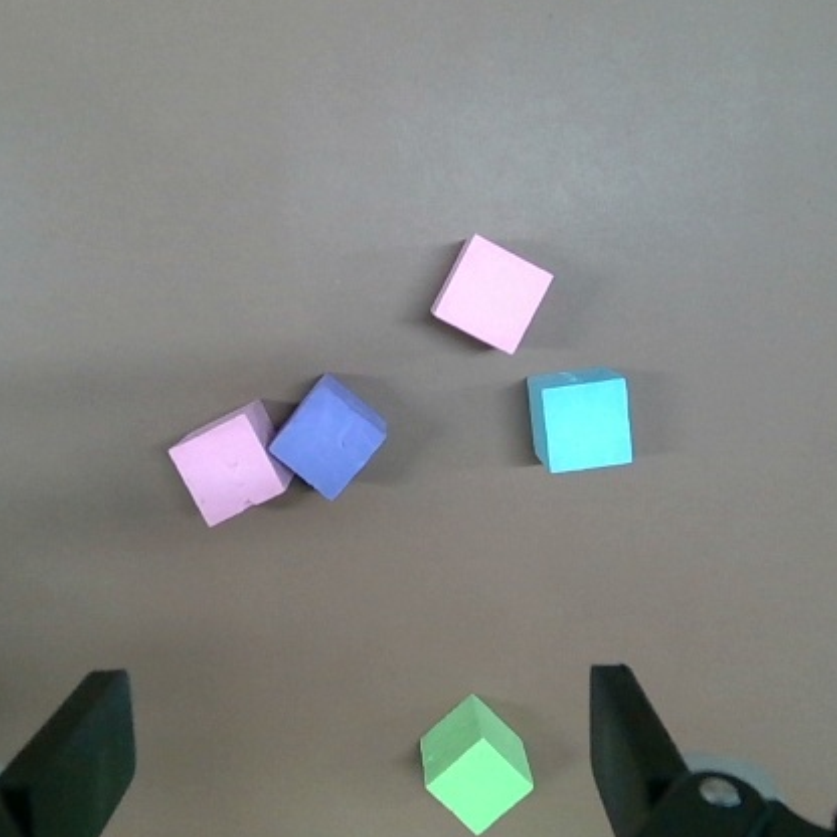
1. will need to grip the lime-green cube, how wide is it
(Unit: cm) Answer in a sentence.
The true width of the lime-green cube is 8.2 centimetres.
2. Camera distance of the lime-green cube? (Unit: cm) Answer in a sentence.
In camera coordinates, the lime-green cube has a depth of 58.2 centimetres.
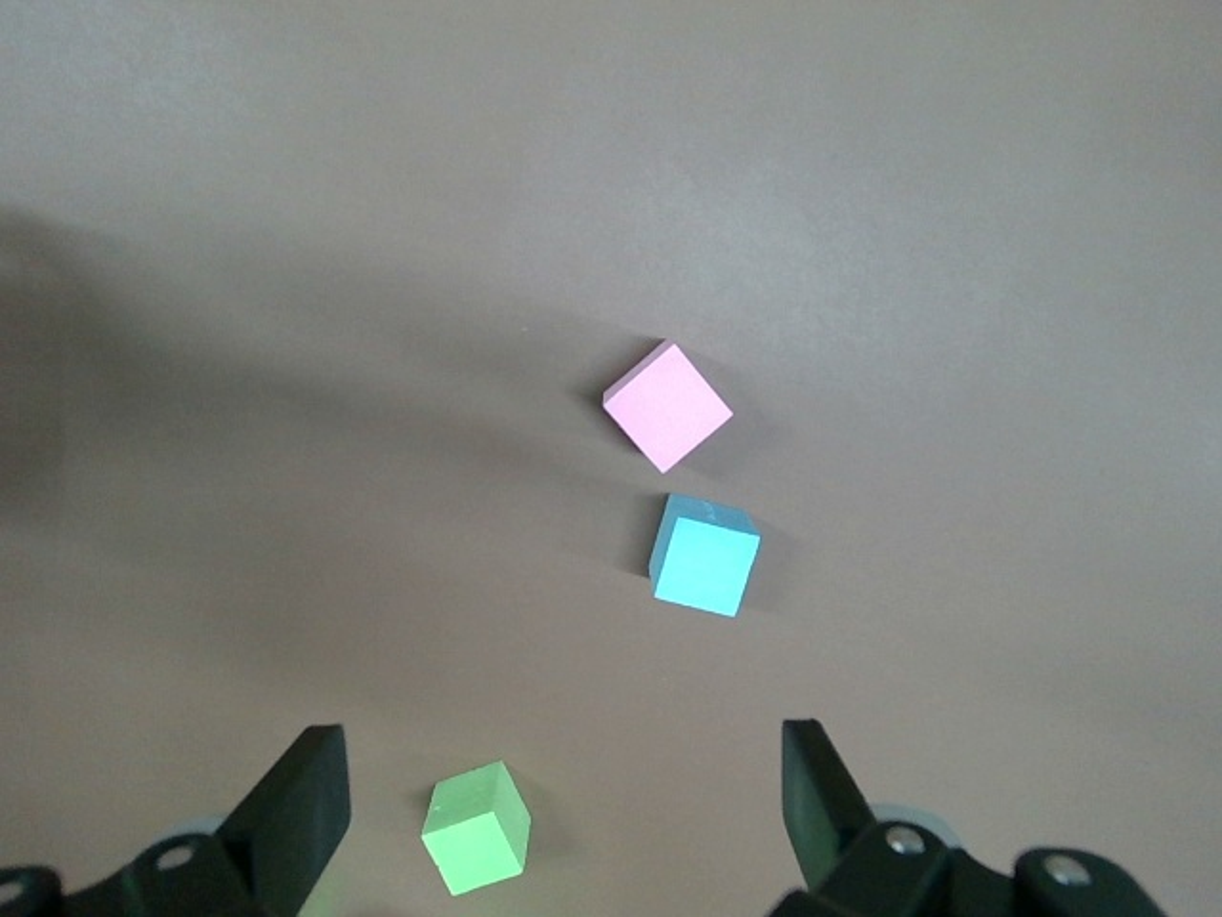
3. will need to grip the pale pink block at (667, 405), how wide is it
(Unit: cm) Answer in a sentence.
The true width of the pale pink block at (667, 405) is 6.0 centimetres.
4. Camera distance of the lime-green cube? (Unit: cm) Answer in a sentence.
In camera coordinates, the lime-green cube has a depth of 55.0 centimetres.
